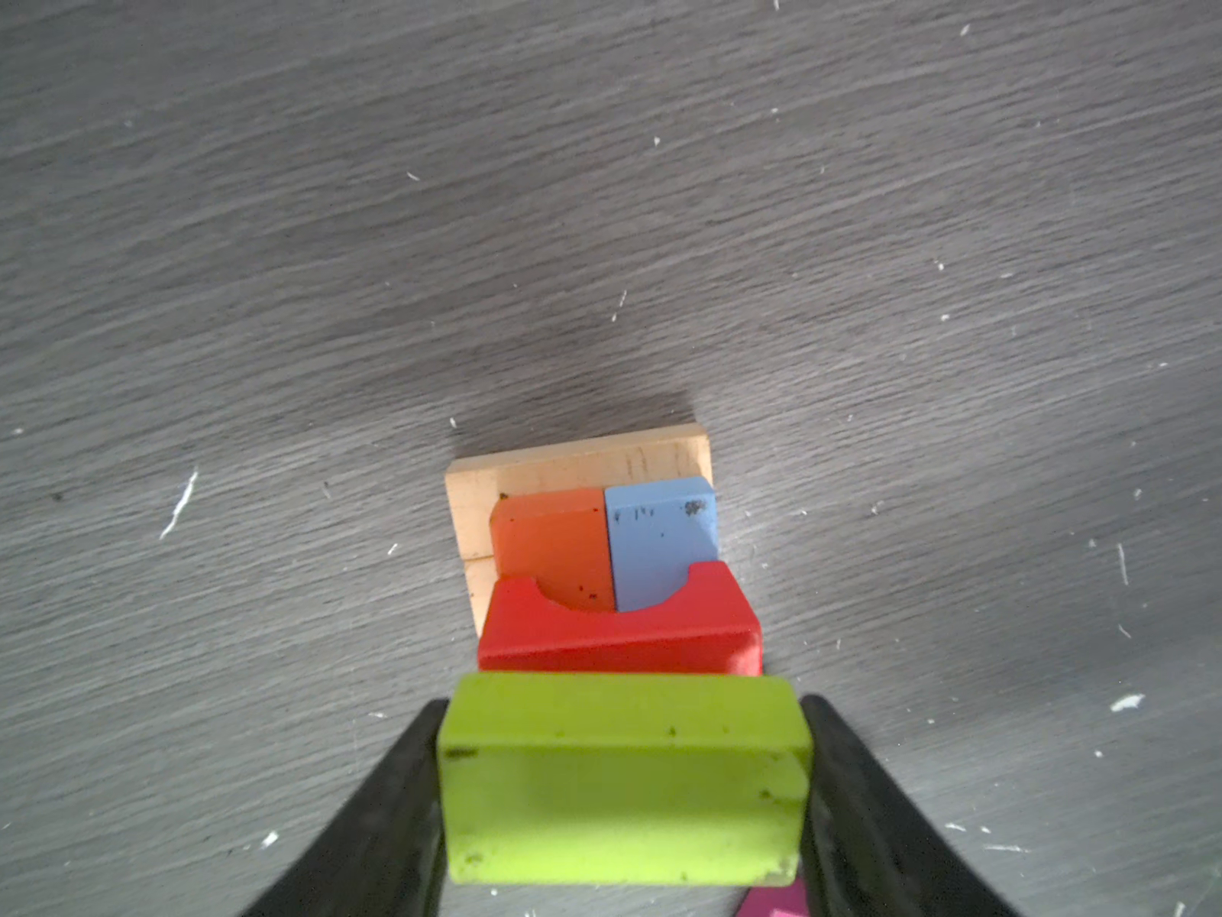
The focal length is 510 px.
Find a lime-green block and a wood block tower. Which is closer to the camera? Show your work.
Lime-green block: pixel (623, 801), depth ≈ 8.3 cm
Wood block tower: pixel (614, 635), depth ≈ 10.9 cm
Depths: 8.3 < 10.9
Closer: lime-green block
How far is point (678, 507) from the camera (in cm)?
13.4
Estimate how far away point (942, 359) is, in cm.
16.1
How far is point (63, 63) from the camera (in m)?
0.126
